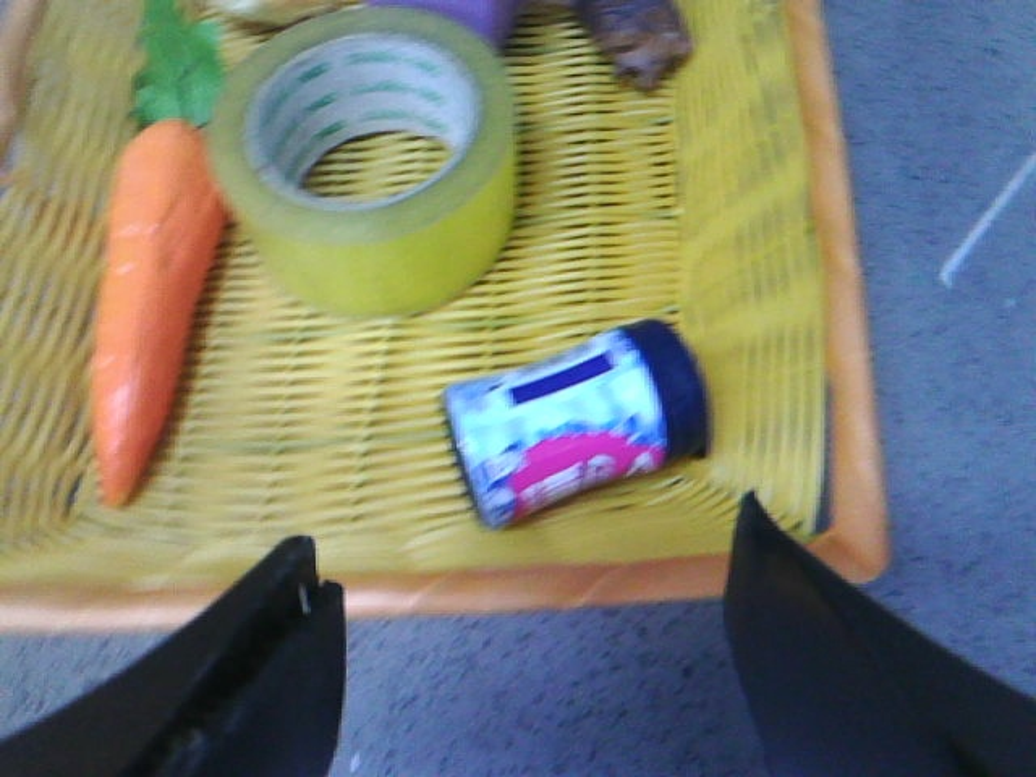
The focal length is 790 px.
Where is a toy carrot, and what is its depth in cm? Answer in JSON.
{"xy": [167, 217], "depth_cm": 29.2}
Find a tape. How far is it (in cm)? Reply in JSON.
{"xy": [361, 72], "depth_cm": 31.9}
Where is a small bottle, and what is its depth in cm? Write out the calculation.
Pixel: (547, 429)
Endpoints: (459, 462), (700, 378)
Apparent size = √((700 - 459)² + (462 - 378)²) = 255 px
Real size ≈ 7.8 cm
Depth = focal length × real size / apparent size = 790 × 7.8 / 255 = 24.2 cm
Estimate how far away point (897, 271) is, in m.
0.325
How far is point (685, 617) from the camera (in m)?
0.267
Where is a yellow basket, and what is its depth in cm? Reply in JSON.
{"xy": [688, 206], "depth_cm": 32.4}
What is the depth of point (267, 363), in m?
0.301
